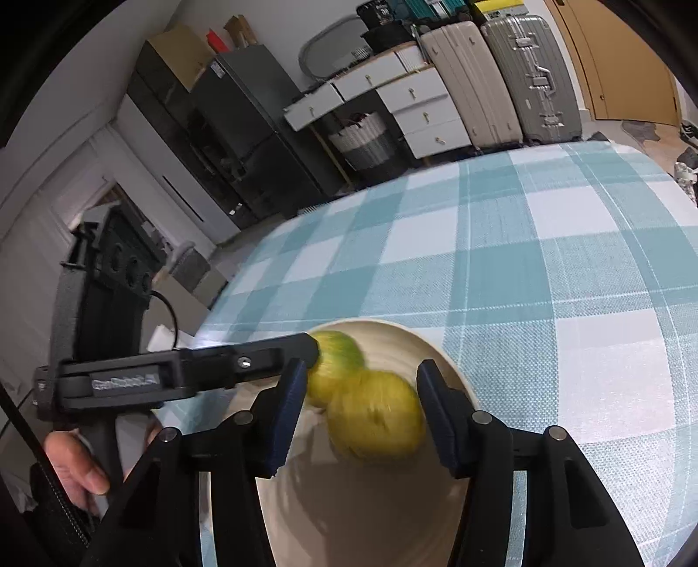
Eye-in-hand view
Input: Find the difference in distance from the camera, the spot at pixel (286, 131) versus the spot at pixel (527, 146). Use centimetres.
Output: 48.5
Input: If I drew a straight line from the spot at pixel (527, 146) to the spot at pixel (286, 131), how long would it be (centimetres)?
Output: 150.4
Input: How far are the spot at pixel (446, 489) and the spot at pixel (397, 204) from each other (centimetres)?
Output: 31.2
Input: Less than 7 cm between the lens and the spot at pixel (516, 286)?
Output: Nope
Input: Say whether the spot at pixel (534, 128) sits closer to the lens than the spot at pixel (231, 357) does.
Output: Nope
